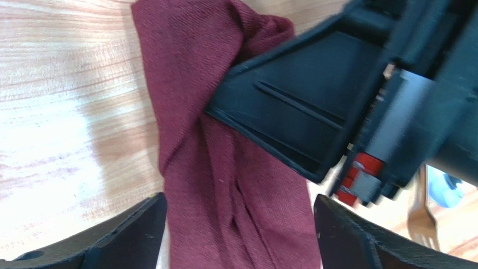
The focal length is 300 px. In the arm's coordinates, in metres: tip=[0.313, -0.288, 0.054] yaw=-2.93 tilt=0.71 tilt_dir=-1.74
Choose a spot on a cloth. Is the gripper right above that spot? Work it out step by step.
Cloth: pixel (246, 256)
Spot straight below the gripper: (222, 182)
Offset right in the image ≈ 0.019 m
Offset up in the image ≈ -0.055 m
Image right, in the arm's axes = (cos(yaw), sin(yaw)) = (cos(-2.93), sin(-2.93)) = (-0.978, -0.210)
Image up, in the arm's axes = (-sin(yaw), cos(yaw)) = (0.210, -0.978)
Move = offset right × image right + offset up × image up = 0.019 × (-0.978, -0.210) + (-0.055) × (0.210, -0.978) = (-0.030, 0.050) m
New position = tip + move = (0.313, -0.288) + (-0.030, 0.050) = (0.283, -0.238) m
Distance to move = √((-0.030)² + 0.050²) = 0.058 m
Lined up (within 0.02 m)? 0.058 ≥ 0.02, so no
